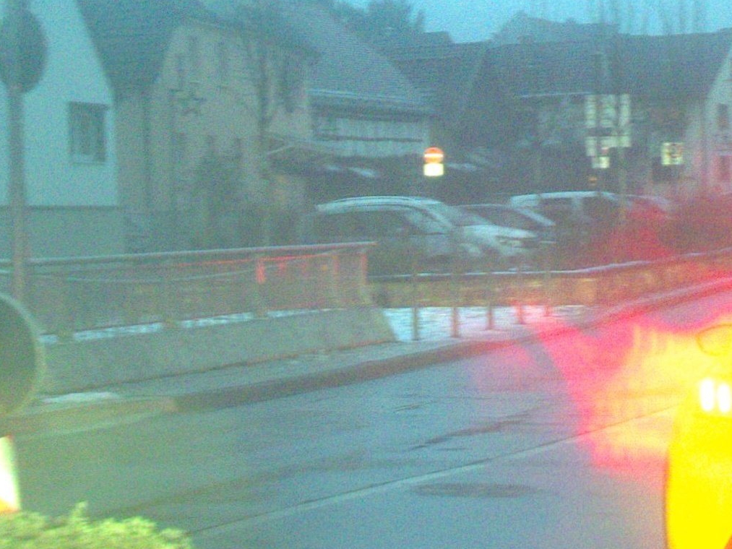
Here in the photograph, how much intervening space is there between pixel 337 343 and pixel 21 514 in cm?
1569

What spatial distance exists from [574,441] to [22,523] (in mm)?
8514

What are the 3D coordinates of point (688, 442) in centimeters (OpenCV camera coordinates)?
(113, 58, 865)

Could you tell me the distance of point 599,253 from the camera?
117ft

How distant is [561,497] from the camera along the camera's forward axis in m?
13.9

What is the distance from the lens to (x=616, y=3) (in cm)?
4203

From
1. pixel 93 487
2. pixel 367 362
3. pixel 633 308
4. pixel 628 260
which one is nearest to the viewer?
pixel 93 487

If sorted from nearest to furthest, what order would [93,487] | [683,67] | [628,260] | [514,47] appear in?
1. [93,487]
2. [628,260]
3. [683,67]
4. [514,47]

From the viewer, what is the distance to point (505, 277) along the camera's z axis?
35.3m

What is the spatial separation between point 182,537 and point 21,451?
0.62 metres

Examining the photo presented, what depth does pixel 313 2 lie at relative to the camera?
3752 cm

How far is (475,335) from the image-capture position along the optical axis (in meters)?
29.4

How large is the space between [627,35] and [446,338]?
14.4 meters

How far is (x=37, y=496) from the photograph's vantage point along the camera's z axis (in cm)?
843

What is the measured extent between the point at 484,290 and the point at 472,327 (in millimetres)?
5958

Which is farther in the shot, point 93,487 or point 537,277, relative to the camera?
point 537,277

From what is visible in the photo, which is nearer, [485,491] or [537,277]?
[485,491]

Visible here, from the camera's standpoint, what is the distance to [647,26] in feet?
138

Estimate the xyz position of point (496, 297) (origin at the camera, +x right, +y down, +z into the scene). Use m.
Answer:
(1.85, 0.33, 35.03)

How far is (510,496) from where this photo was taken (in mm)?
13849

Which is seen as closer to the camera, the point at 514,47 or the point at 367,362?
the point at 367,362

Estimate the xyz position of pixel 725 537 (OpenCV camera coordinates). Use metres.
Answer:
(1.22, 0.89, 8.41)

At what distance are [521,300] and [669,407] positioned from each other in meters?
26.4
